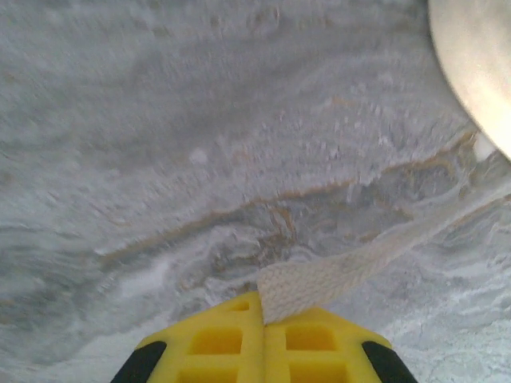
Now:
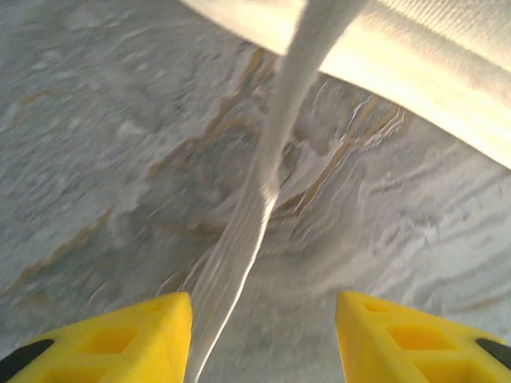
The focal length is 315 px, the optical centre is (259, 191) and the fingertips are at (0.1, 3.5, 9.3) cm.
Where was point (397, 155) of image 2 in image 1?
out of view
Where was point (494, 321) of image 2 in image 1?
out of view
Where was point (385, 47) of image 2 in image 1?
out of view
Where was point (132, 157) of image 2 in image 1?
[380, 157]
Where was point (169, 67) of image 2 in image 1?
[420, 120]
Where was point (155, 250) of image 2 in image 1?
[368, 212]
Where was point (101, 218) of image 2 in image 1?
[345, 181]
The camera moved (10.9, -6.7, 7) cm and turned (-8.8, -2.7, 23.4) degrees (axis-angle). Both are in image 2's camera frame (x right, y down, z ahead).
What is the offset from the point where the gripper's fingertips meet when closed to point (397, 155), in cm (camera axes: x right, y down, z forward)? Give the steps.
Same point in image 1: out of view, so can't triangulate
Depth ~ 11.0 cm
Right of the camera = (x - centre x) * depth / focal length = (397 - 259) * 11.0 / 315 = 4.8 cm
Down from the camera = (y - centre y) * depth / focal length = (155 - 191) * 11.0 / 315 = -1.3 cm
From the fingertips = (right, down, depth) - fingertips = (4.8, -1.3, 11.0) - (0.1, 3.5, 9.3) = (4.7, -4.8, 1.7) cm
Between the fingers? no
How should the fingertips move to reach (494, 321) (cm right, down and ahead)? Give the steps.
Same point in image 1: out of view, so can't triangulate
Depth ~ 11.7 cm
Right of the camera ~ 8.9 cm
Down from the camera ~ 4.9 cm
From the fingertips = (right, down, depth) - fingertips = (8.9, 4.9, 11.7) - (0.1, 3.5, 9.3) = (8.8, 1.4, 2.4) cm
Between the fingers? no
